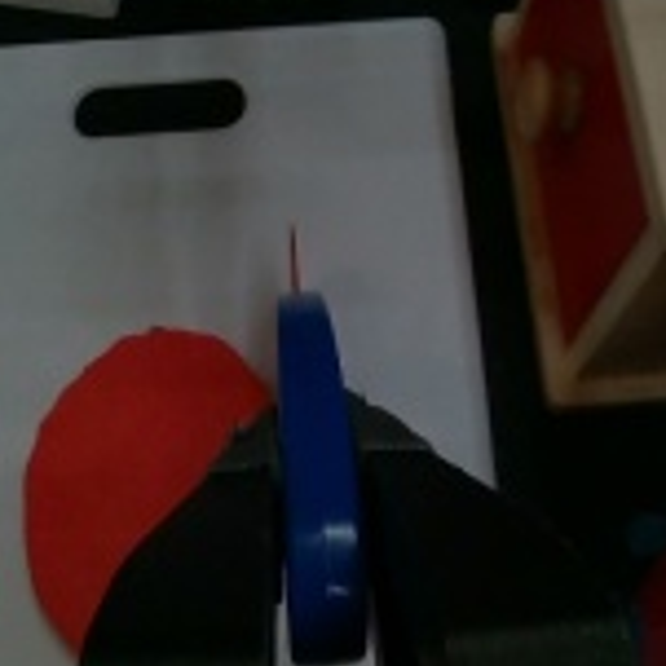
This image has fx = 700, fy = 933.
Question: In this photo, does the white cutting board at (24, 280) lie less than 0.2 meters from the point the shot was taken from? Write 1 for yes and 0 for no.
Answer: 0

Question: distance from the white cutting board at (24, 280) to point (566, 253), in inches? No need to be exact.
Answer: Close to 9 inches.

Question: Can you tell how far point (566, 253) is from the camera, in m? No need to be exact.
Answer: Estimated at 0.27 meters.

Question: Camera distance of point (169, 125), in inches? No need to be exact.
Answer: 12 inches.

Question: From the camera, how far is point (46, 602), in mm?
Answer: Maybe 243 millimeters.

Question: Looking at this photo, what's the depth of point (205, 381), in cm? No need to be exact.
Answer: Around 27 centimeters.

